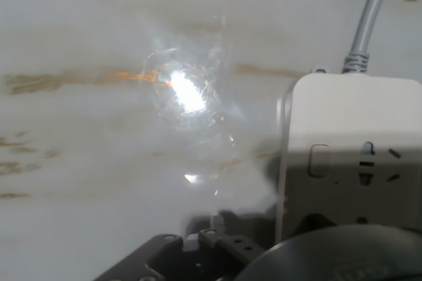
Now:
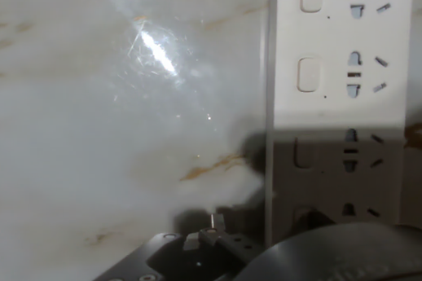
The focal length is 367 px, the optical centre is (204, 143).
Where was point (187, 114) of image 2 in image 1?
hidden
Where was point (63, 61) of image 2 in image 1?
[85, 187]
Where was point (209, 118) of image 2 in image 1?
hidden
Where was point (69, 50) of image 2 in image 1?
[91, 177]
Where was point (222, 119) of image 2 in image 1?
hidden
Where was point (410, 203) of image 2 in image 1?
out of view
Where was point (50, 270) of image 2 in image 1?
out of view
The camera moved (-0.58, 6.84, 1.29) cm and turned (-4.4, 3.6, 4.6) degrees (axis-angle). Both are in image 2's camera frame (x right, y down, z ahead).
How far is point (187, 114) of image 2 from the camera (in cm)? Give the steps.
Same point in image 1: hidden, so can't triangulate
Depth by eye ≈ 23.3 cm
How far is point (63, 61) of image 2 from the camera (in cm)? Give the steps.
Same point in image 1: (85, 187)
Lens distortion: small
With the camera's turn undone = (85, 187) rotated by (4.4, -3.6, -4.6) degrees = (63, 170)
Shift in y = 170 - 61 = 109 px
Pixels from centre = 170 - 143 = 27 px
Depth = (focal length · move down - pixels from centre · move ahead) / shift = (367 · 6.84 - 27 · 1.29) / 109 = (2510.28 - 34.83) / 109 = 2475.45 / 109 = 22.7 cm
